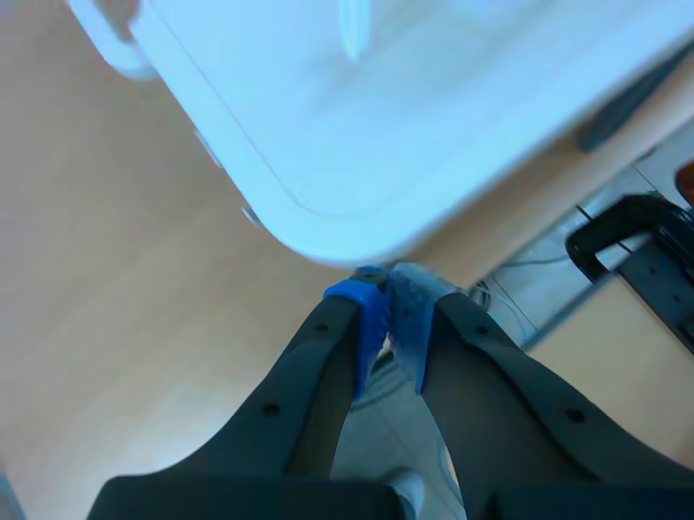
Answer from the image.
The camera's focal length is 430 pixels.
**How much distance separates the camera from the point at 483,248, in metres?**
0.429 m

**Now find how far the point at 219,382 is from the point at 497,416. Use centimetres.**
43.5 cm

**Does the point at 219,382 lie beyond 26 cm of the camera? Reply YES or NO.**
YES

